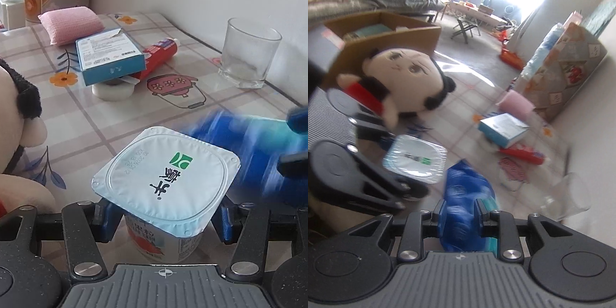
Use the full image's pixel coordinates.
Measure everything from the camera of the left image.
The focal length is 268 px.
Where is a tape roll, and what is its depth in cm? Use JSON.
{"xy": [113, 89], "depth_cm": 27.6}
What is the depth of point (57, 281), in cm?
5.5
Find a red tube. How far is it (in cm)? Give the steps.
Location: (162, 54)
Edge pixels: (146, 48), (160, 66)
Apparent size = sqrt((160 - 146)^2 + (66 - 48)^2) = 23 px
Actual size ≈ 3.0 cm
Distance from the camera = focal length * actual size / apparent size = 268 * 3.0 / 23 = 35.0 cm
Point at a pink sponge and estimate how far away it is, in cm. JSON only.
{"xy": [72, 24], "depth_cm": 35.3}
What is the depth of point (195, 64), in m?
0.380
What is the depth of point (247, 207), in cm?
10.2
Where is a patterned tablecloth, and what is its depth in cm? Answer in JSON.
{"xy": [102, 123], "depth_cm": 25.1}
